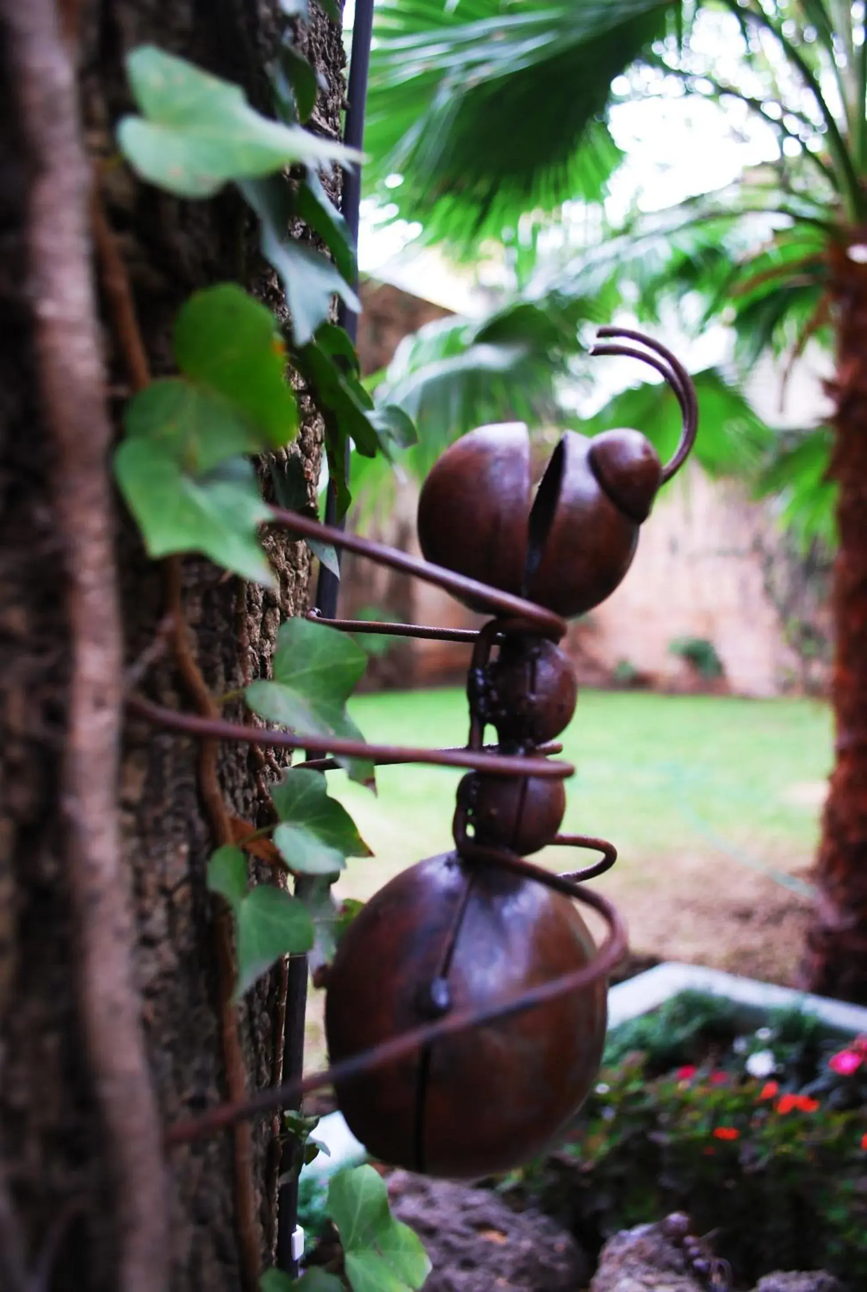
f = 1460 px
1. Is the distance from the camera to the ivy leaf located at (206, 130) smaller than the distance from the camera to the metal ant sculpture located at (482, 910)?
Yes.
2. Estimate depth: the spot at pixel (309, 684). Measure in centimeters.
Approximately 55.5 centimeters.
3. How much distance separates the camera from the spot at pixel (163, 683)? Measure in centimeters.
52.5 centimeters.
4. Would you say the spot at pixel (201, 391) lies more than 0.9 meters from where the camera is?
No.
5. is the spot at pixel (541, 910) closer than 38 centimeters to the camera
No.
